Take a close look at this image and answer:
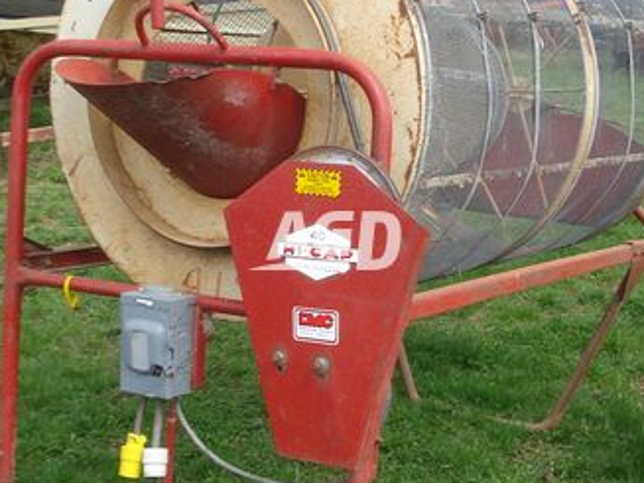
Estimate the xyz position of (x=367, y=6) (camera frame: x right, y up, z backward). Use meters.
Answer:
(0.12, 0.63, -3.29)

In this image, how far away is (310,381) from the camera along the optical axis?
9.85 ft

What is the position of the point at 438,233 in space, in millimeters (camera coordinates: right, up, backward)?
(345, 23, -3652)

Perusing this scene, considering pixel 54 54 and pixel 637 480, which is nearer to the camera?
pixel 54 54

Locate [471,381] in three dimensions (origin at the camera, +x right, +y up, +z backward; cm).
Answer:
(66, -62, -545)

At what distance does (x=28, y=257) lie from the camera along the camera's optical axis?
3.75m

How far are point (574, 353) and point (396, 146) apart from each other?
2.99 m

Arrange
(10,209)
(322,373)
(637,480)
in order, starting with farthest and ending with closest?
1. (637,480)
2. (10,209)
3. (322,373)

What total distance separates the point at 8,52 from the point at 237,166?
8.36 meters

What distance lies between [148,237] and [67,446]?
124 centimetres

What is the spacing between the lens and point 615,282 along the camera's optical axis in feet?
23.5

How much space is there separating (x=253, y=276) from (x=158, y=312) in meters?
0.32

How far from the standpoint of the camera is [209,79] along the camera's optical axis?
3.21 meters

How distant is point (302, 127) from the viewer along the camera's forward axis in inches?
135

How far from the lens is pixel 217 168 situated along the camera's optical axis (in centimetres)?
344

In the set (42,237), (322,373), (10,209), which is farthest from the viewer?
(42,237)

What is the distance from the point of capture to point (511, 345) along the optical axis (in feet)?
19.8

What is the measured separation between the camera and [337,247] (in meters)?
2.91

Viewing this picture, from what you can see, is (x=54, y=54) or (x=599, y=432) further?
(x=599, y=432)

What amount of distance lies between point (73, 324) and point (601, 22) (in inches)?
121

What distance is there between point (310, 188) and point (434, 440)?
6.97 ft

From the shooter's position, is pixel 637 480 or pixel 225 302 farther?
pixel 637 480

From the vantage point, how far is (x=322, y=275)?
9.64ft
